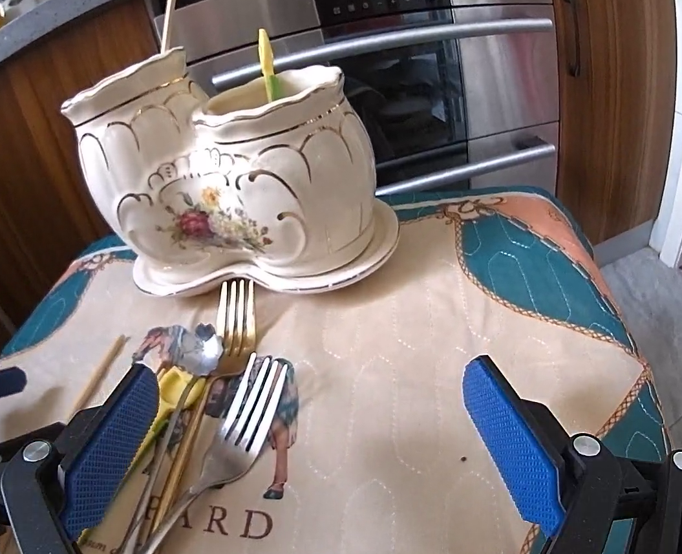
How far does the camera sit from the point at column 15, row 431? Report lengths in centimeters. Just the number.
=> 18.1
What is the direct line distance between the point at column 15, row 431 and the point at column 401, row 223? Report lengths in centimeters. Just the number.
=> 30.5
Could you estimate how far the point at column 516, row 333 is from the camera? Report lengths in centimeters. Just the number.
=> 18.3
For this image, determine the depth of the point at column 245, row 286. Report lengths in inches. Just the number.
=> 9.2
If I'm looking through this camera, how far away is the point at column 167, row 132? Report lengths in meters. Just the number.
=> 0.182
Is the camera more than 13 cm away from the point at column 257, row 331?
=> yes
